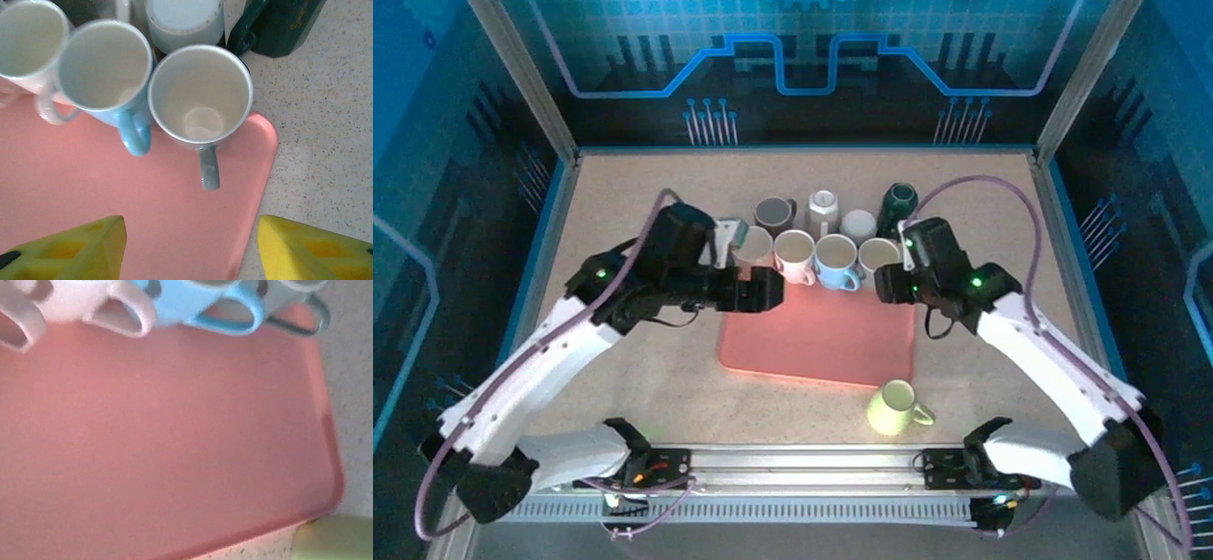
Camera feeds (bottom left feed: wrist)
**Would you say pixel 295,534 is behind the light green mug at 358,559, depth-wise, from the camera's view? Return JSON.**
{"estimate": true}

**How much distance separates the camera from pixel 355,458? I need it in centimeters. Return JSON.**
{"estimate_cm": 45.7}

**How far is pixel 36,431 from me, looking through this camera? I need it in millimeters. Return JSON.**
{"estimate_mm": 332}

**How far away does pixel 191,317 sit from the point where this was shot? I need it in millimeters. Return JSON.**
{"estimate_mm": 357}

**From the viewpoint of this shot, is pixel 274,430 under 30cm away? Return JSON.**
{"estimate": false}

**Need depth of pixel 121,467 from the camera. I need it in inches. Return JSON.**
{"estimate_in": 13.9}

